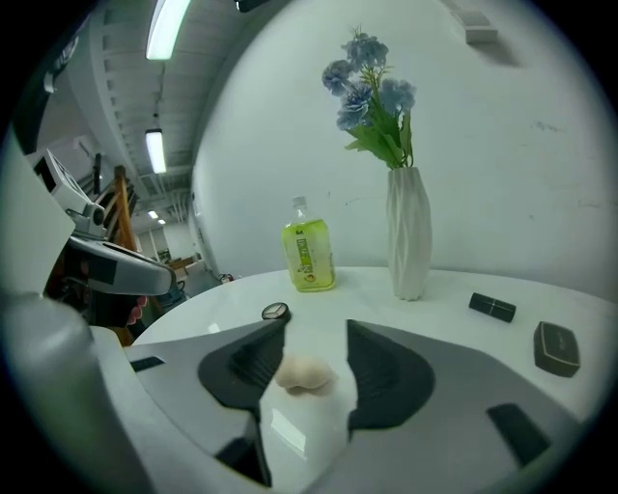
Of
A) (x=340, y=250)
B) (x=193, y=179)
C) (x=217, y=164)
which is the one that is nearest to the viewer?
(x=340, y=250)

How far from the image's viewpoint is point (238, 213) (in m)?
0.98

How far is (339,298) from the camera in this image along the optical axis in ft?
0.91

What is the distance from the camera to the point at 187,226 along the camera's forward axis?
3.58m

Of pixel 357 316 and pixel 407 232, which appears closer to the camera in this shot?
pixel 407 232

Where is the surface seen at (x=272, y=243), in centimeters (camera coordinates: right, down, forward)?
(-21.6, -2.9, 75.7)

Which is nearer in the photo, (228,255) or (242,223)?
(242,223)

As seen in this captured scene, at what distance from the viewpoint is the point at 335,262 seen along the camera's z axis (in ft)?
1.64

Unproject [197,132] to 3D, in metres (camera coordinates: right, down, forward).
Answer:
(-1.742, -1.747, 1.496)

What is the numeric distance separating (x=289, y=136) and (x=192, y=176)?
10.108ft

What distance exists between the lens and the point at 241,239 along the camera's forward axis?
41.87 inches

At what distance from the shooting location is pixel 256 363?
69mm

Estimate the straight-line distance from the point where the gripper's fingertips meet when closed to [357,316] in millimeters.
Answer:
148

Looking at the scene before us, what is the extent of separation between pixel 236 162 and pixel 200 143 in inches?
58.98

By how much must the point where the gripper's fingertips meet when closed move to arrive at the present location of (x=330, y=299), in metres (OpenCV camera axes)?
(0.041, 0.047, 0.175)

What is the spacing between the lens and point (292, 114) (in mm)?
424

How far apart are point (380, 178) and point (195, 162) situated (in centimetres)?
290.2

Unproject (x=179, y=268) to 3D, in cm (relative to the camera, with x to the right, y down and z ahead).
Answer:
(-407.9, 59.6, 349.9)

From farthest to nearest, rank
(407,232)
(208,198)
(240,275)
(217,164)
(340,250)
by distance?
(208,198), (240,275), (217,164), (340,250), (407,232)

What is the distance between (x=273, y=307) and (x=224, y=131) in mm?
1322

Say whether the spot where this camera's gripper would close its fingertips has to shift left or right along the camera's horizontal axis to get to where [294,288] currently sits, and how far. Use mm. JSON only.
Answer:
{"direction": "left", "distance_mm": 39}

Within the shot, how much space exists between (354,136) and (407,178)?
9.0cm

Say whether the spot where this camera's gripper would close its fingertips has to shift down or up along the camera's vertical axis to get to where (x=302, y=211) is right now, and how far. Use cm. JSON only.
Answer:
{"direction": "up", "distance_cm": 13.0}

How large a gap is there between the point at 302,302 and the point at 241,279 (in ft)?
0.95

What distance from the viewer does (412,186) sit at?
170 millimetres

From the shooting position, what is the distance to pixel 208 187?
1.48 m

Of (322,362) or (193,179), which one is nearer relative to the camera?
(322,362)
